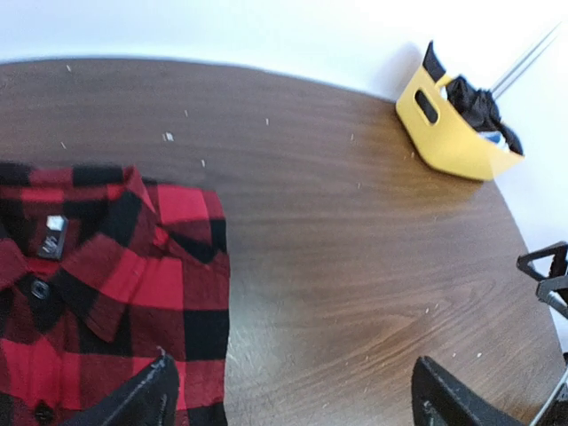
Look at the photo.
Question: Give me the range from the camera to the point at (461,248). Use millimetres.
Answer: 437 millimetres.

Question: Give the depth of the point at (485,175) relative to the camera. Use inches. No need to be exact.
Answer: The depth is 21 inches.

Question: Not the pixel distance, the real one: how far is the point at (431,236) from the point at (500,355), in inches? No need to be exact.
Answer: My estimate is 9 inches.

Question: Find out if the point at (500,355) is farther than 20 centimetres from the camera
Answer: yes

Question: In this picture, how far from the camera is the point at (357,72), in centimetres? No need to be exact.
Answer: Estimated at 53 centimetres.

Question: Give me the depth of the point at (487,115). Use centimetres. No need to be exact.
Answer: Roughly 50 centimetres from the viewpoint.

